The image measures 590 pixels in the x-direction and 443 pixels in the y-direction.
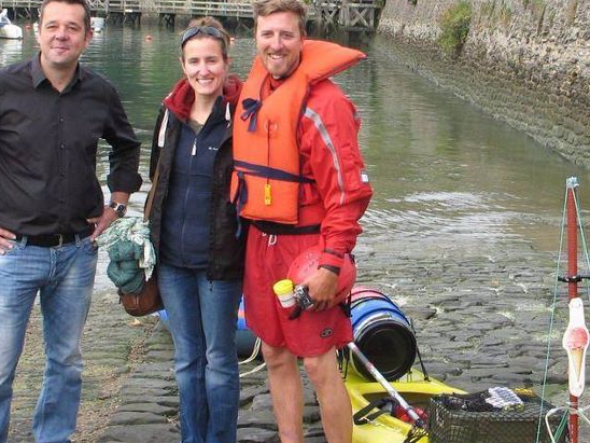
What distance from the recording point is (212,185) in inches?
176

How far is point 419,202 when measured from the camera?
45.6 ft

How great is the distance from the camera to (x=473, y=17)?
27.6 metres

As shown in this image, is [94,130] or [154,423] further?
[154,423]

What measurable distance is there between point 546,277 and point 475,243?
2.12 m

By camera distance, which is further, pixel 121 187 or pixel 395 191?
pixel 395 191

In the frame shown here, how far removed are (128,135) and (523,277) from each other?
488 cm

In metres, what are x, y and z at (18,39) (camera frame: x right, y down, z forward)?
(-13.00, -8.61, 55.88)

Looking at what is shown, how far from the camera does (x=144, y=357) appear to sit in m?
6.87

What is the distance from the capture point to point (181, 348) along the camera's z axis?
4.66m

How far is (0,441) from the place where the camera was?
15.1 ft

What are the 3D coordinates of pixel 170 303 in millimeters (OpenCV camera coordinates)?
(-480, 316, 4603)

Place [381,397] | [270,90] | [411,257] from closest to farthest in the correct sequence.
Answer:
[270,90] < [381,397] < [411,257]

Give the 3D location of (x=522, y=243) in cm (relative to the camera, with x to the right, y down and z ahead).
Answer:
(219, 21, 1113)

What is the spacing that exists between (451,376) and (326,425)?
202cm

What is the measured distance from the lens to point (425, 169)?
16630 millimetres

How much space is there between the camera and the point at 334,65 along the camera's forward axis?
13.8 feet

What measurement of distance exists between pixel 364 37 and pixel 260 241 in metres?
52.7

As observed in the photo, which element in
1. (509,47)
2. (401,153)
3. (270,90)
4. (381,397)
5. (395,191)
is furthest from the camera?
(509,47)

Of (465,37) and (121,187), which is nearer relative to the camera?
(121,187)

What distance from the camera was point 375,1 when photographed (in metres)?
54.6

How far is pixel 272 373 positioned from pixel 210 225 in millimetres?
605

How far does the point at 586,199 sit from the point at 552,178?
7.05 feet
